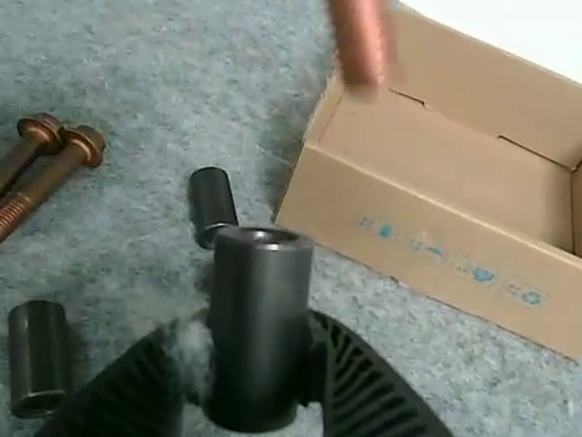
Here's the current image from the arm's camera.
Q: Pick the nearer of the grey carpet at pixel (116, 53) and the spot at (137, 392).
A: the spot at (137, 392)
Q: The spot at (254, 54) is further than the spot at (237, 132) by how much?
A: about 2.0 in
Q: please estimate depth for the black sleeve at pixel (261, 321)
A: about 4.3 in
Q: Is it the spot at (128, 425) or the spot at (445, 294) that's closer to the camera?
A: the spot at (128, 425)
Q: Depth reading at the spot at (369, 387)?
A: about 4.0 in
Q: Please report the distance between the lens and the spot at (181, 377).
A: about 4.3 in
